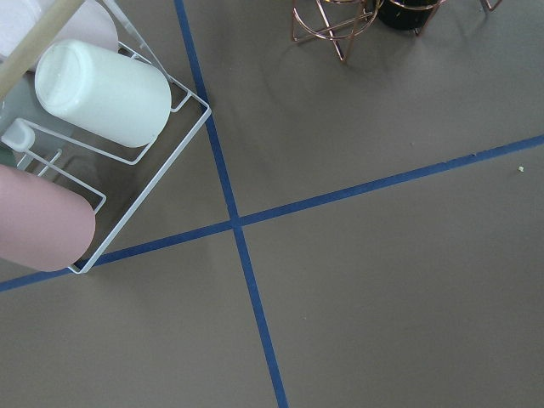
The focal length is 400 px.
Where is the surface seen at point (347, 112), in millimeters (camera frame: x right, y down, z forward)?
(82, -103, 433)

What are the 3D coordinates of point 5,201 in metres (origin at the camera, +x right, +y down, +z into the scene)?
(-0.193, -0.003, 0.286)

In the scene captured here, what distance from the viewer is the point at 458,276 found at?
41.1 cm

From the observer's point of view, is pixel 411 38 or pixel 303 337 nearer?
pixel 303 337

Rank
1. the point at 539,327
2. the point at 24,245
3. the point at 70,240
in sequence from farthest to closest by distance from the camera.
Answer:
the point at 539,327 > the point at 70,240 > the point at 24,245

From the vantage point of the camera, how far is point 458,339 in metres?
0.404

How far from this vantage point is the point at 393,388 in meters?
0.401

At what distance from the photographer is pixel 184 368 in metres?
0.410

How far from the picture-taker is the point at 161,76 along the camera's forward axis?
0.340 m

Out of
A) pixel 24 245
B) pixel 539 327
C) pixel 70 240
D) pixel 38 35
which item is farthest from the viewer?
pixel 539 327

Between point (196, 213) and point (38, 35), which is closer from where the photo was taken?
point (38, 35)

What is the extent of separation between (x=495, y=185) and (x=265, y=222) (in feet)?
0.810

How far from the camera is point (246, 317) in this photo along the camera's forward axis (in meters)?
0.414

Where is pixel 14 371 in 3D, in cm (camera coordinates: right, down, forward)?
(-27.3, 17.5, 41.6)

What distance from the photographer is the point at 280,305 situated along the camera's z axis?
1.358ft

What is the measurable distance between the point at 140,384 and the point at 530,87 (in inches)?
20.62

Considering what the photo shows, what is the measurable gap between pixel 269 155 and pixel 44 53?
22.5 cm

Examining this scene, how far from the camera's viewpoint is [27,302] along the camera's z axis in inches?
16.66

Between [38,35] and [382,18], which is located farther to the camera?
[382,18]

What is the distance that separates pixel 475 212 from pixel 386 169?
0.339ft

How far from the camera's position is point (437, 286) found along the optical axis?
16.16 inches

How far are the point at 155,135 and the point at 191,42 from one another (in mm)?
158

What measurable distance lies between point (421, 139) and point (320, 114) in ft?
0.369
